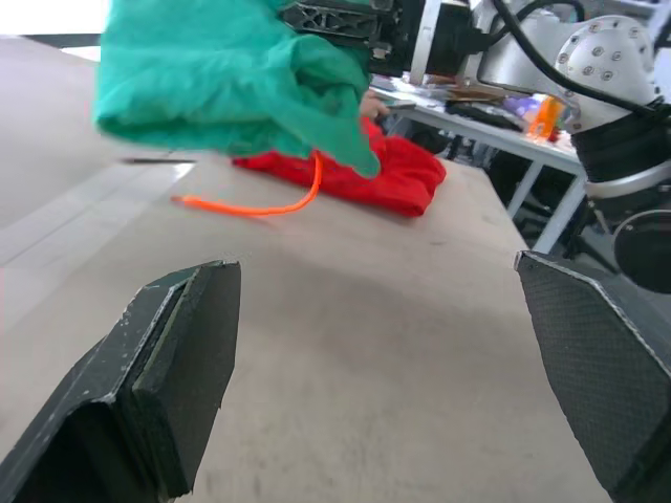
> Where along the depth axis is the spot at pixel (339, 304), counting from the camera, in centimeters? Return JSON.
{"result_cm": 28.1}
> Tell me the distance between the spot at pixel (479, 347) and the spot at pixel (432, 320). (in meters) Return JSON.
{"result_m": 0.036}
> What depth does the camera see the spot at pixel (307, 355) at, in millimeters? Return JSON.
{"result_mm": 234}
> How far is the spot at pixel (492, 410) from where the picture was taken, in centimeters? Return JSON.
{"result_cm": 22.8}
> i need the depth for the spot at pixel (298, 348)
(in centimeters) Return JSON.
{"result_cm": 23.8}
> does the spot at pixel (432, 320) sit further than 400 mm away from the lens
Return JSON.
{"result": false}
